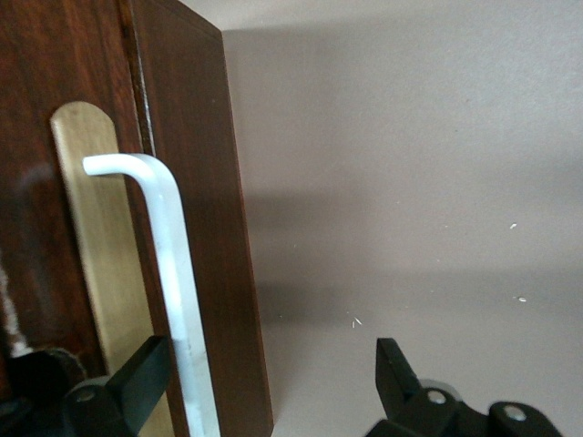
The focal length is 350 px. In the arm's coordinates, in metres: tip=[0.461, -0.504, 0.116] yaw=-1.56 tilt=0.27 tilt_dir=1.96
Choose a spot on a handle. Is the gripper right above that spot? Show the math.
Handle: at (152, 175)
Spot straight below the gripper: (320, 270)
Gap right in the picture ≈ -0.034 m
Gap up in the picture ≈ 0.085 m
Picture right, in the arm's axes = (cos(yaw), sin(yaw)) = (cos(-1.56), sin(-1.56)) = (0.011, -1.000)
Picture up, in the arm's axes = (-sin(yaw), cos(yaw)) = (1.000, 0.011)
Move = gap right × picture right + gap up × picture up = -0.034 × (0.011, -1.000) + 0.085 × (1.000, 0.011) = (0.085, 0.035) m
Target = tip + move = (0.461, -0.504) + (0.085, 0.035) = (0.546, -0.469) m
Distance to move = √(0.085² + 0.035²) = 0.092 m
Lined up (within 0.02 m)? 0.092 ≥ 0.02, so no
